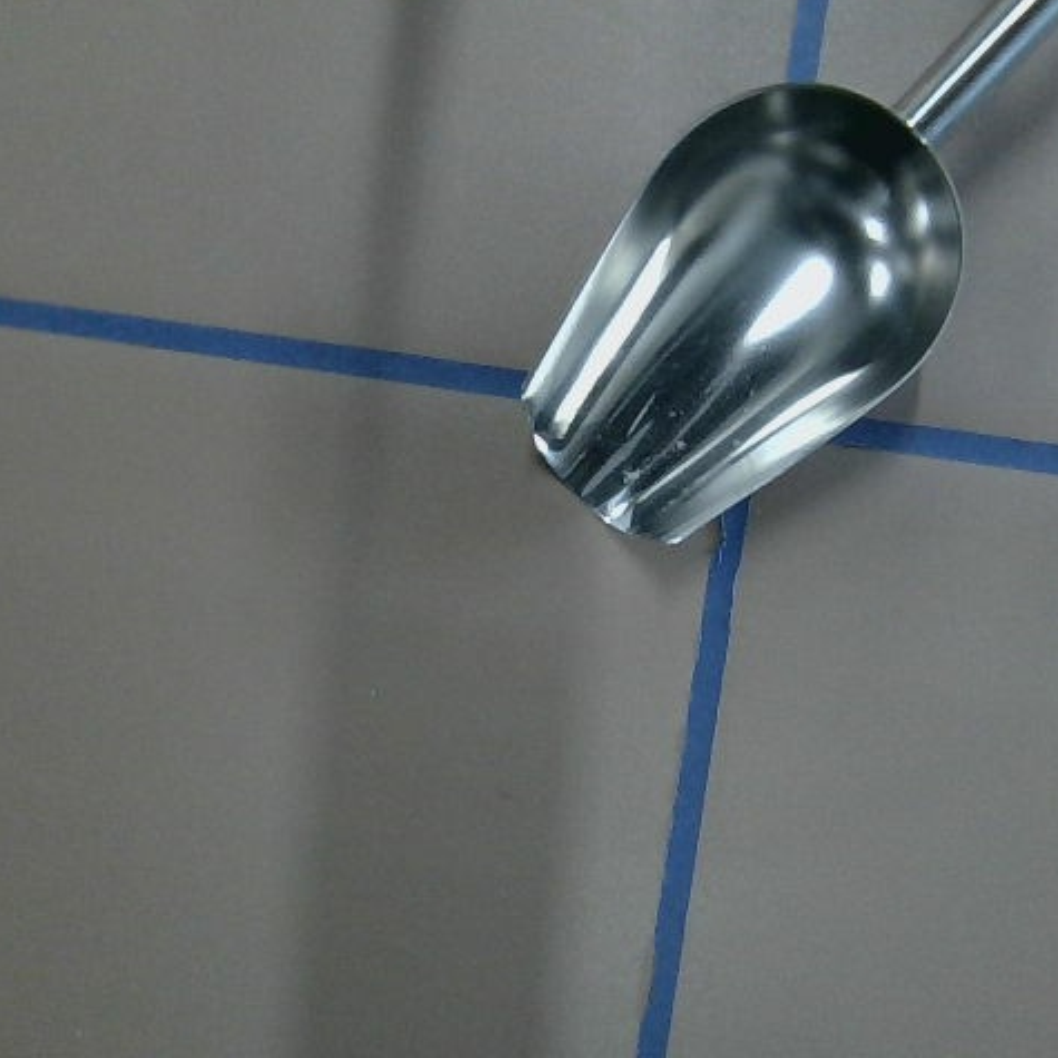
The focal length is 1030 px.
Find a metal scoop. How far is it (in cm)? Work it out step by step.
Position in the image: (769, 288)
Edge pixels: (670, 153), (946, 316)
Span in the image = sqrt((946 - 670)**2 + (316 - 153)**2) = 321 px
Physical span ~ 9.3 cm
Depth = focal length * physical span / span in the image = 1030 * 9.3 / 321 = 29.8 cm
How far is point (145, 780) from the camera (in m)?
0.359
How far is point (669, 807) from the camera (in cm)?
34.6
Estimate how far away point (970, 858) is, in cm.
33.9
